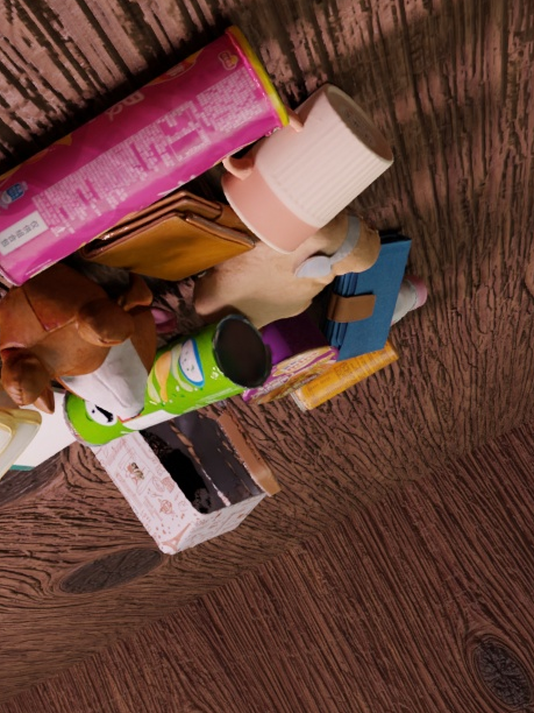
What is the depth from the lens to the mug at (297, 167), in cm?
80.7
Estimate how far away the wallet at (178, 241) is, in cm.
86.1
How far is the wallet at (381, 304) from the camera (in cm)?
113.6
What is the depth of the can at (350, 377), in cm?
140.6
